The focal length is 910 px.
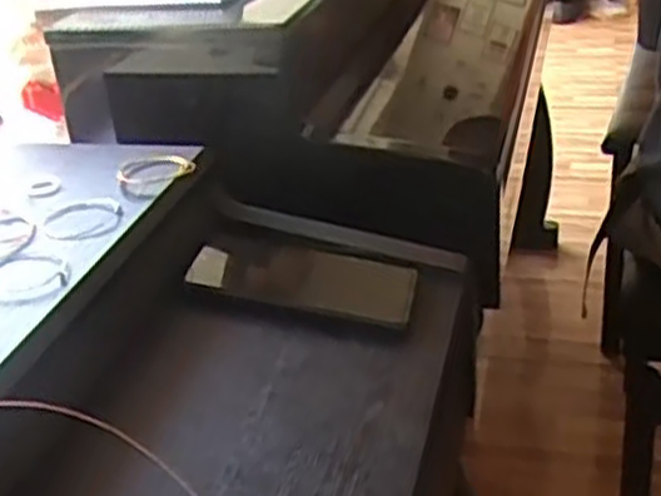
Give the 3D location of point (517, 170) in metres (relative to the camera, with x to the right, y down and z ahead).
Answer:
(0.567, -0.233, 2.790)

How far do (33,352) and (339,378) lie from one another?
188 millimetres

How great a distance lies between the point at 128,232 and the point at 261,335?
117mm

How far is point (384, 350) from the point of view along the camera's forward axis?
0.607 meters

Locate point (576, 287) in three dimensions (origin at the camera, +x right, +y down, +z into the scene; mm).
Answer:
(627, 101, 2353)

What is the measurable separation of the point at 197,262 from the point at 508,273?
1.889 m

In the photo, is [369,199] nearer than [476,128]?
Yes

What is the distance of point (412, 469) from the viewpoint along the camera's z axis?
50.8cm

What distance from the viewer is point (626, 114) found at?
2.183 metres

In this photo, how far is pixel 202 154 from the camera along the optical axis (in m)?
0.726

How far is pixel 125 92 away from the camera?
93.2 centimetres

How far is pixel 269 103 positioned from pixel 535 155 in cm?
199.3

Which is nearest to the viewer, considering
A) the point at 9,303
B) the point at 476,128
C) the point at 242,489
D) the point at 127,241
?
the point at 242,489

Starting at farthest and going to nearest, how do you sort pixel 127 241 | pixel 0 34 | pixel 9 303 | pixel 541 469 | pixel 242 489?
pixel 541 469 → pixel 0 34 → pixel 127 241 → pixel 9 303 → pixel 242 489

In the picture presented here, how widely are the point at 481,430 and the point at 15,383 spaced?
1.515 metres

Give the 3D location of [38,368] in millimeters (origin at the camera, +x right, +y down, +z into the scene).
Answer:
(-158, 65, 491)

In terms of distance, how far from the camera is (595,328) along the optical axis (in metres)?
2.149

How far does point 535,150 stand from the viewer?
107.12 inches

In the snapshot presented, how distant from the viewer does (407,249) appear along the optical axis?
70.7 centimetres

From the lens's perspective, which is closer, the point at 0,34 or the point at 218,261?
the point at 218,261

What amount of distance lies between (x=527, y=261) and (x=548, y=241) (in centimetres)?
20.7

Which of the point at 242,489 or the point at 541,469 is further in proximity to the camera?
the point at 541,469

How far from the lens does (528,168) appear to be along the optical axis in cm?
271.6
